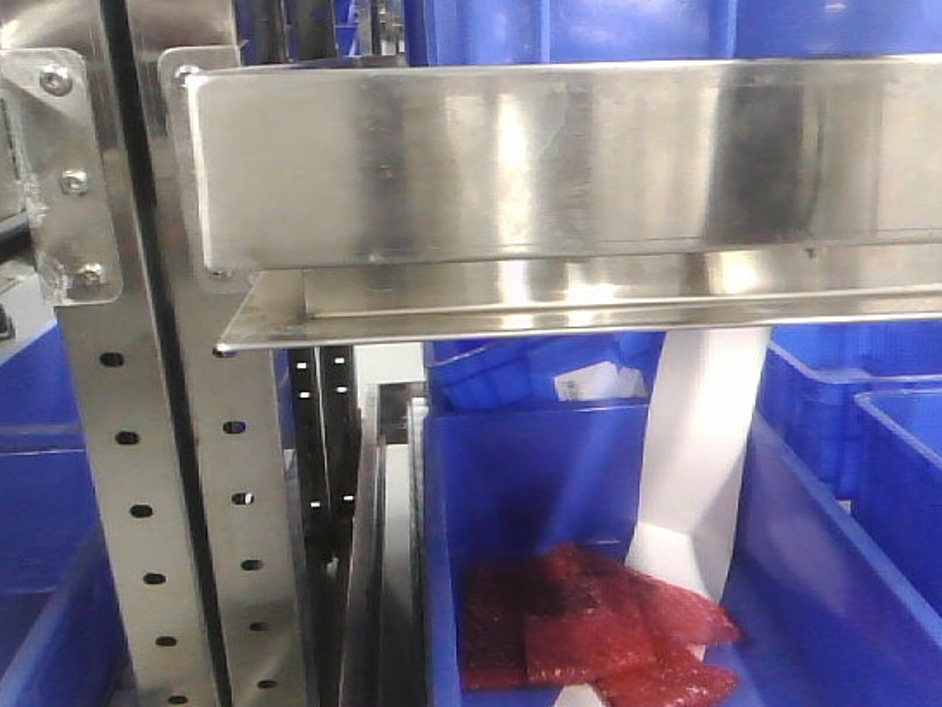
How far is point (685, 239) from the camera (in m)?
0.314
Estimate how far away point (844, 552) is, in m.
0.689
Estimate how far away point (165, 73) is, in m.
0.408
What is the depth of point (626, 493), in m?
0.952
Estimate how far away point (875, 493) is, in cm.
93.5
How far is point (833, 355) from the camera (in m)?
1.430
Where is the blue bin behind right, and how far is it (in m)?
(811, 386), 1.037 m
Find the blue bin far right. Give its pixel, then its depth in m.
(934, 467), 0.833 m
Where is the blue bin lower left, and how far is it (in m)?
(9, 560), 0.913 m
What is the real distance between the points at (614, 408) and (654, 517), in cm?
13.1
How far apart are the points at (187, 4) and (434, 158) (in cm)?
17.5
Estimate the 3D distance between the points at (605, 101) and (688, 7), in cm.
4.9
